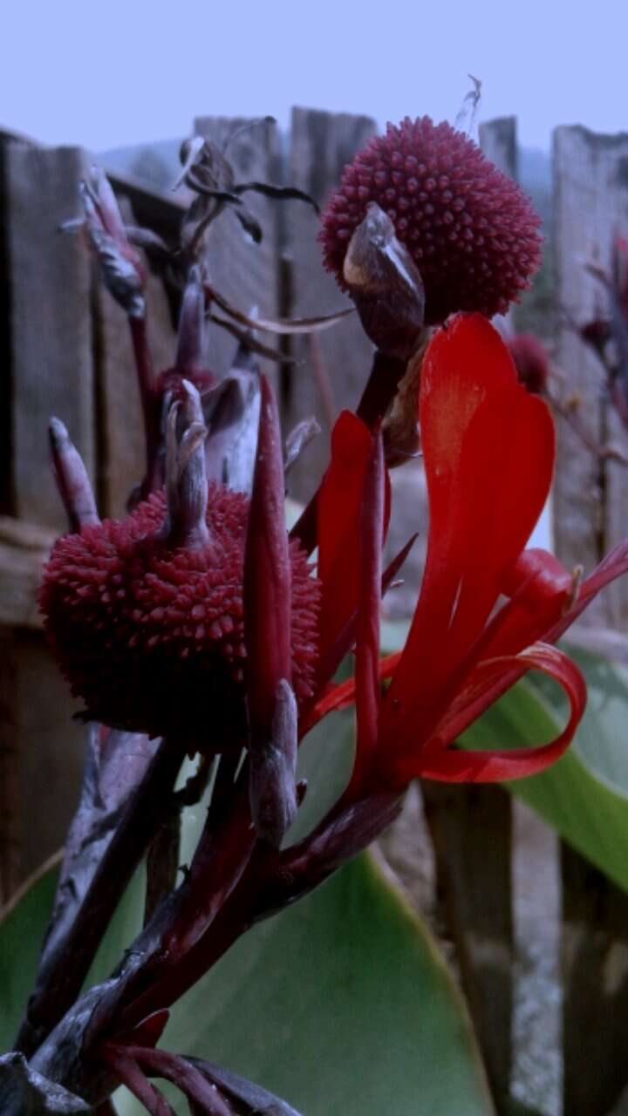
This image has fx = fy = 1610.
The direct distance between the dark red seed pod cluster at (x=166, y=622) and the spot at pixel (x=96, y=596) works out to 0.010 m.
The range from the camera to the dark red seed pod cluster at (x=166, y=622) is 0.192 m.
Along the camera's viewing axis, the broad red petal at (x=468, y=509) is 0.198 m out.
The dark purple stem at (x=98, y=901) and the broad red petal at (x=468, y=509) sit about 0.074 m from each other.
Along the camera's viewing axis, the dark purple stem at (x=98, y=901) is 0.218 m out.
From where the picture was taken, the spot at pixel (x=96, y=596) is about 0.196 m away.
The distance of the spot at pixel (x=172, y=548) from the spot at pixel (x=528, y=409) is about 0.046 m.
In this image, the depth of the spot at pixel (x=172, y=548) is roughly 0.198 m.
